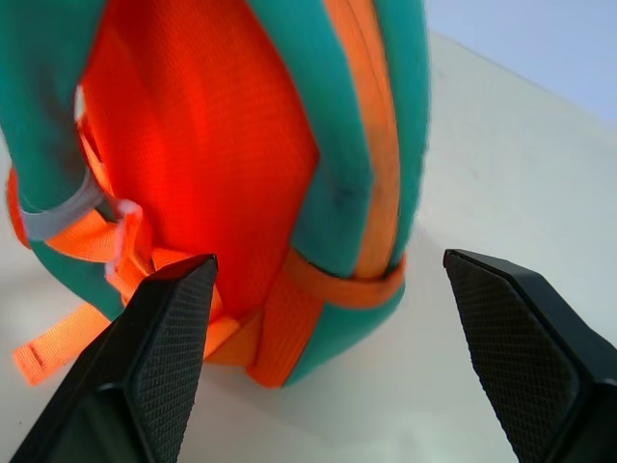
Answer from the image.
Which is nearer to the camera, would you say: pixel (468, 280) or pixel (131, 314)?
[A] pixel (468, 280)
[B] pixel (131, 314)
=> [B] pixel (131, 314)
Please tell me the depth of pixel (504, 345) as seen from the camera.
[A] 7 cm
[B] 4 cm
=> [A] 7 cm
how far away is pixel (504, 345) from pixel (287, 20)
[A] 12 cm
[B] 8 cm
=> [B] 8 cm
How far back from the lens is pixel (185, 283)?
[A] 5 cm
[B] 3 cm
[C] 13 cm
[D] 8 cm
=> [D] 8 cm
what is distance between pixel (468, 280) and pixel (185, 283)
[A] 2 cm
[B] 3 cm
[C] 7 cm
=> [C] 7 cm
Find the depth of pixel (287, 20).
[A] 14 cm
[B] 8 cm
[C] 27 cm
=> [B] 8 cm
